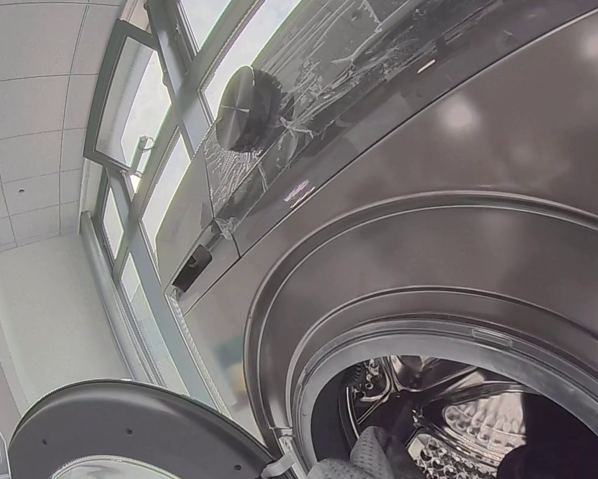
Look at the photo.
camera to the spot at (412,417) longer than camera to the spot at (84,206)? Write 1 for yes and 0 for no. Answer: 0
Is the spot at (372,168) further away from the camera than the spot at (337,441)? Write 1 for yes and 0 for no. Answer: 0
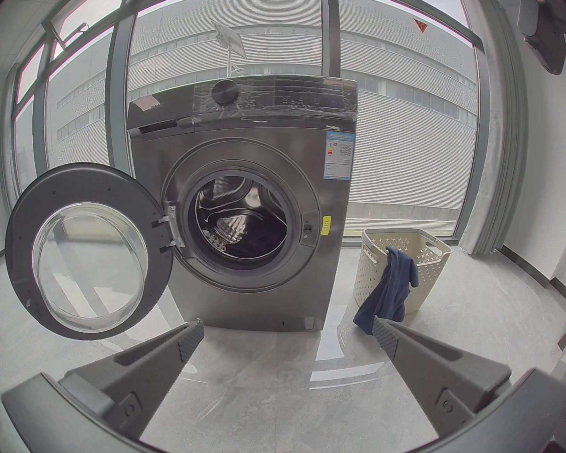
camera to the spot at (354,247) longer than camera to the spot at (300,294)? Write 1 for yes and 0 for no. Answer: 1
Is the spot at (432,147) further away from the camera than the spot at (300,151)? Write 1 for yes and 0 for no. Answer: 1
